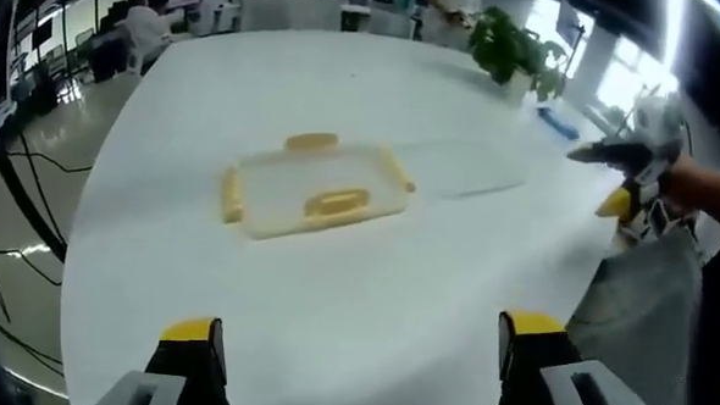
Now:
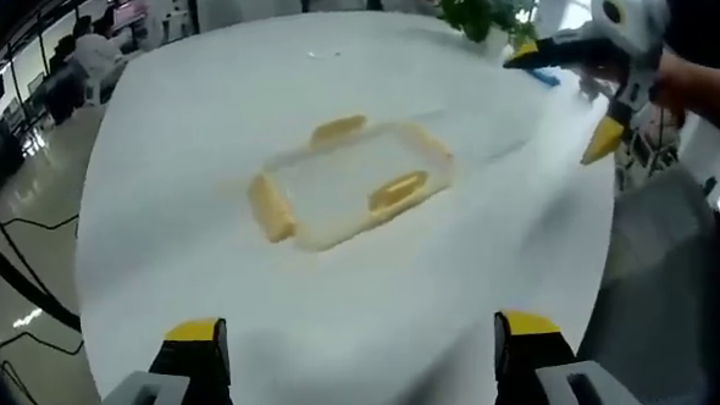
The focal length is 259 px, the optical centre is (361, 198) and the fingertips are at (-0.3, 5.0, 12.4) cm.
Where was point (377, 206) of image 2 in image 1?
[312, 213]
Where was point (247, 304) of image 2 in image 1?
[183, 271]
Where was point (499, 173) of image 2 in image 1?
[461, 211]
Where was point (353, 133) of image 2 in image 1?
[327, 148]
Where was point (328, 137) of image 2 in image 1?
[302, 147]
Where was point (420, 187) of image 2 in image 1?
[363, 205]
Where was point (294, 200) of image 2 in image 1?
[250, 192]
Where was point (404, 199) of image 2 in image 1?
[344, 213]
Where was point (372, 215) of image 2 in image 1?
[307, 219]
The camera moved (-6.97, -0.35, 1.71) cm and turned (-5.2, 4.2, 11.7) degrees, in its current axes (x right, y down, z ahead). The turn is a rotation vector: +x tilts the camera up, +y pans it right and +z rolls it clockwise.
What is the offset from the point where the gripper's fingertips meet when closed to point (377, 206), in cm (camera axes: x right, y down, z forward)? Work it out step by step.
Same point in image 1: (312, 213)
Lens distortion: small
With the camera's turn undone = (312, 213) rotated by (5.2, -4.2, -11.7) degrees = (294, 201)
Disparity in x = 294 - 377 = -83 px
Pixels from centre = 294 - 361 = -67 px
Depth = (focal length * move right - pixels from centre * move ahead) / disparity = (259 * (-6.97) - (-67) * 1.71) / (-83) = (-1805.23 - (-114.57)) / (-83) = -1690.66 / (-83) = 20.4 cm
Right of the camera = (x - centre x) * depth / focal length = (377 - 361) * 20.4 / 259 = 1.3 cm
Down from the camera = (y - centre y) * depth / focal length = (206 - 198) * 20.4 / 259 = 0.6 cm
From the fingertips = (right, down, depth) - fingertips = (1.3, 0.6, 20.4) - (-0.3, 5.0, 12.4) = (1.6, -4.4, 8.0) cm
Between the fingers? no
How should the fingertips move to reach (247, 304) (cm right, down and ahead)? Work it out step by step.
Same point in image 1: (183, 271)
Lens distortion: too large to triangulate
Estimated depth ~ 15.8 cm
Right of the camera ~ -8.1 cm
Down from the camera ~ 7.4 cm
From the fingertips = (right, down, depth) - fingertips = (-8.1, 7.4, 15.8) - (-0.3, 5.0, 12.4) = (-7.8, 2.4, 3.4) cm
Between the fingers? no
